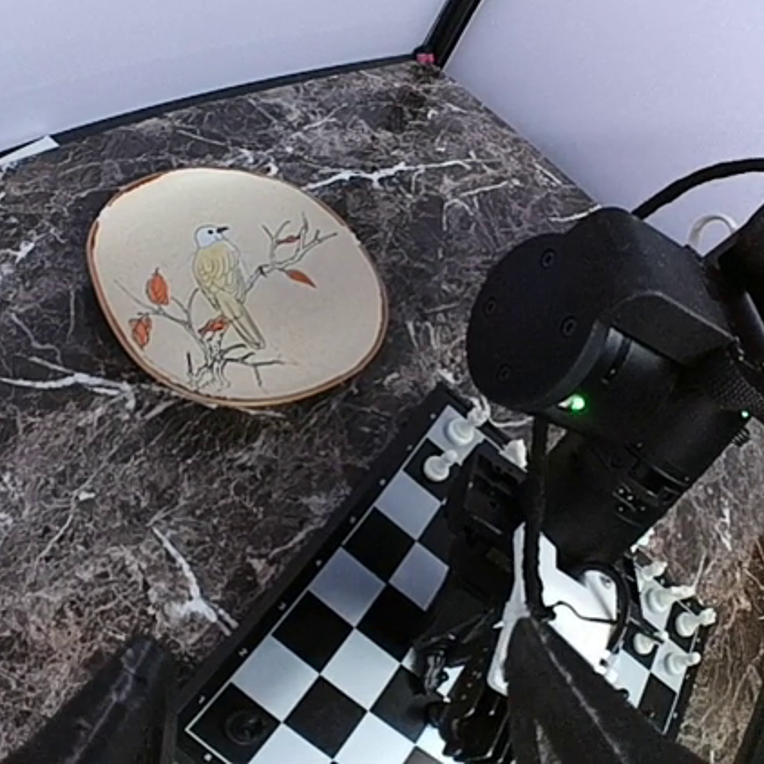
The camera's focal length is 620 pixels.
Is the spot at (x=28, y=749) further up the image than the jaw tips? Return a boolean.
False
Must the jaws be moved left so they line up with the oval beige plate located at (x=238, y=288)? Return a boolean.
True
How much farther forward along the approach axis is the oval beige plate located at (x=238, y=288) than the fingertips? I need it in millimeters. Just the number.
319
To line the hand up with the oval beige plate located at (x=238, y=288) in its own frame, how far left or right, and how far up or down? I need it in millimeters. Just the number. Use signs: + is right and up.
-64, -52
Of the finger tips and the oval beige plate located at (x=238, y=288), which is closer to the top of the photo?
The oval beige plate located at (x=238, y=288)
